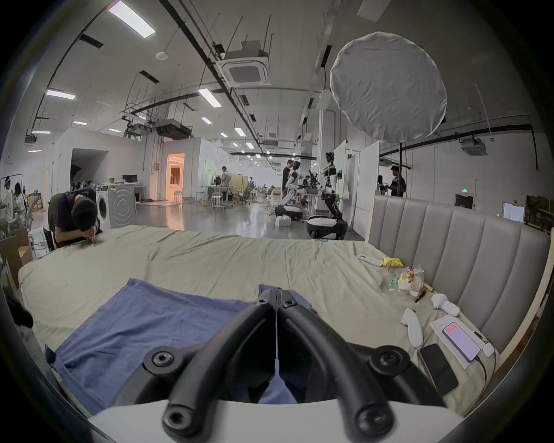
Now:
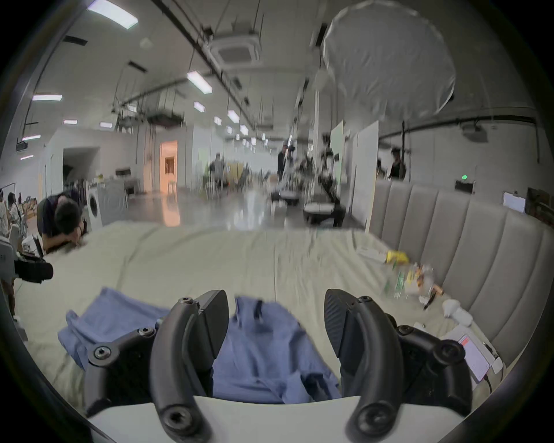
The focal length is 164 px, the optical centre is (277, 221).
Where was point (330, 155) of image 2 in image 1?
[333, 171]
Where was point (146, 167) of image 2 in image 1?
[153, 175]
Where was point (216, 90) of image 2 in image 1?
[225, 105]
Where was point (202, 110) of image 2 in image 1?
[209, 124]
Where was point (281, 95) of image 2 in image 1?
[286, 112]
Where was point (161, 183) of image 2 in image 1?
[167, 192]
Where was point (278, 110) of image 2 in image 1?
[284, 127]
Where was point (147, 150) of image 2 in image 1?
[154, 159]
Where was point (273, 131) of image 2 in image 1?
[278, 147]
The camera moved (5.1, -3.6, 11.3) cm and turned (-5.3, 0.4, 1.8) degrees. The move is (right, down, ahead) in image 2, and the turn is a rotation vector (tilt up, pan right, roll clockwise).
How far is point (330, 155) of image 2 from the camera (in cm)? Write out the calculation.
Match in image 1: (333, 171)
Lens distortion: too large to triangulate
Depth ~ 233.0 cm
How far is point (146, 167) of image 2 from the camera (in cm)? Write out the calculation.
Match in image 1: (153, 175)
Lens distortion: too large to triangulate
Depth ~ 553.2 cm
